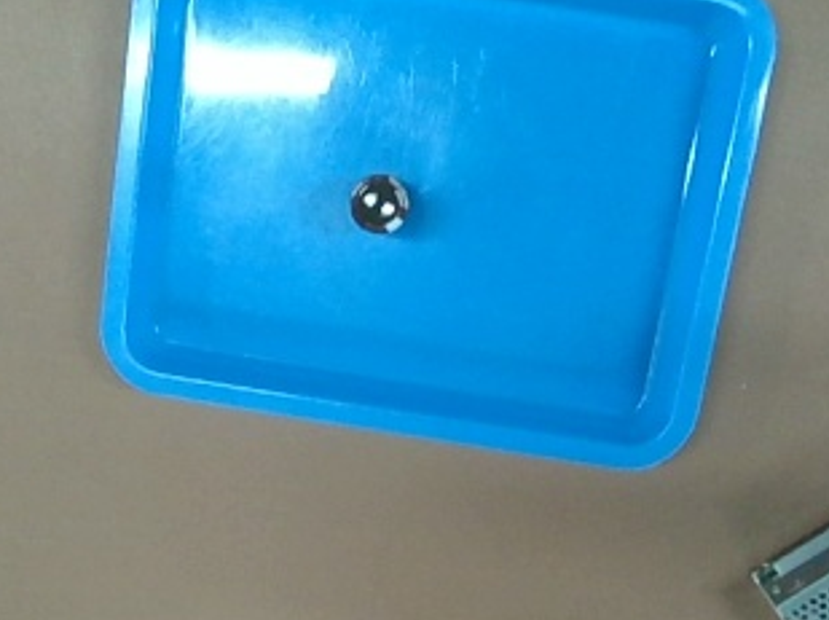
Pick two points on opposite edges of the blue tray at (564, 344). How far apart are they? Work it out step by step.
Actual size ≈ 33.5 cm
Edge pixels: (119, 133), (739, 232)
Size in pixels = √((739 - 119)² + (232 - 133)²) = 628 px
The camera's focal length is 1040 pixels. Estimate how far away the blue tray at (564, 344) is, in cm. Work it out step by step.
Depth = focal length × actual size / size in pixels = 1040 × 33.5 / 628 = 55.5 cm
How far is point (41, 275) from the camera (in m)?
0.600
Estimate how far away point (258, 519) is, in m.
0.624
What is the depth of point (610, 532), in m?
0.616
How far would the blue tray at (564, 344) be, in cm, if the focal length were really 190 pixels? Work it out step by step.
Depth = focal length × actual size / size in pixels = 190 × 33.5 / 628 = 10.1 cm
